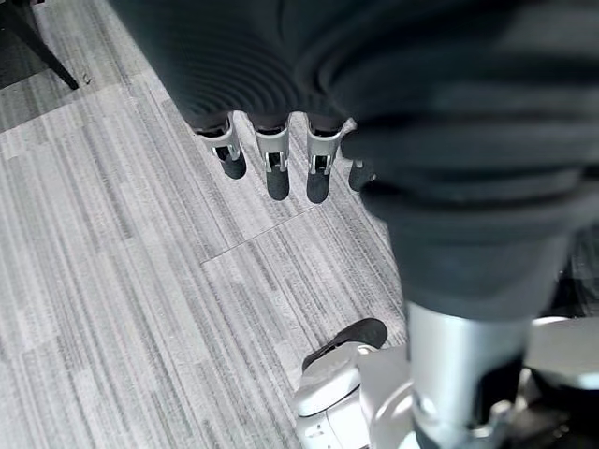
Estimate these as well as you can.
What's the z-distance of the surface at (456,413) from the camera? around 3.7 inches
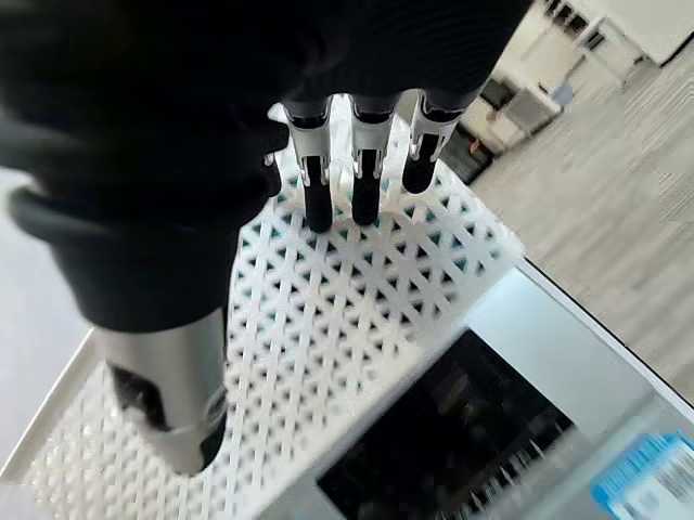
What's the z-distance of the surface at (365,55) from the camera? around 3.0 inches
